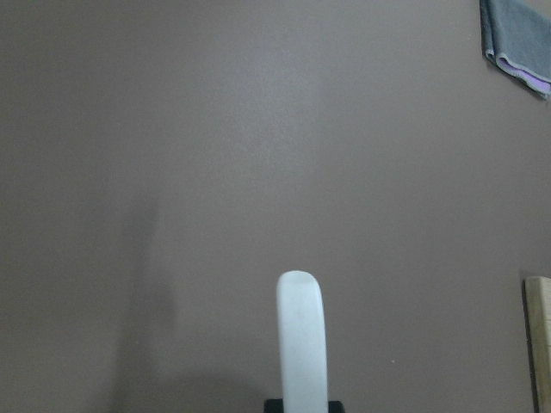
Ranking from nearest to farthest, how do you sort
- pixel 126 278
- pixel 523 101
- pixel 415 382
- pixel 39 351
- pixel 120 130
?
pixel 39 351, pixel 126 278, pixel 120 130, pixel 415 382, pixel 523 101

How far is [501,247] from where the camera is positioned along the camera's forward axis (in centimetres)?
38.5

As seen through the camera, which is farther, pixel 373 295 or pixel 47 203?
pixel 373 295

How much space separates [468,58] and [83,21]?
39.2 cm

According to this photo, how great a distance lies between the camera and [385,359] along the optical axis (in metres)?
0.291

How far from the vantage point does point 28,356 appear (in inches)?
7.78

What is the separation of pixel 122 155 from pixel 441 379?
0.931 ft

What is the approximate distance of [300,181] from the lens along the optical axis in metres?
0.299

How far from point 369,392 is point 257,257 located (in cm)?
12.3

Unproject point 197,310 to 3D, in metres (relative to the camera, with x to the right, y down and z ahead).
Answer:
(-0.047, 0.061, 0.240)

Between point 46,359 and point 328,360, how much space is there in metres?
0.168

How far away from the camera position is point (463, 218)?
0.370m

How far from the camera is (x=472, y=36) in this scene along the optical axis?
1.518 feet

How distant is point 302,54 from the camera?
1.097 feet

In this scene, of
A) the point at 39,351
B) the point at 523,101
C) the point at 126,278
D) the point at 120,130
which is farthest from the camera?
the point at 523,101

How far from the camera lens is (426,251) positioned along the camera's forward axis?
1.110 feet

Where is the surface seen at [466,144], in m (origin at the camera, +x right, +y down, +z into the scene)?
(0.191, -0.064, 0.402)

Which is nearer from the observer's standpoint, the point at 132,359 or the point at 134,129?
the point at 132,359

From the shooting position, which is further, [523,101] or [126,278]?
[523,101]

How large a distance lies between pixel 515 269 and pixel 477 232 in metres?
0.057

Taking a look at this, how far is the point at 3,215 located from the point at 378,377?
0.256m

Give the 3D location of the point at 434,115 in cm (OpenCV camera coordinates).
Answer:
(15.5, -9.1, 39.1)

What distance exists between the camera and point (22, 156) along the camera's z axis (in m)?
0.220
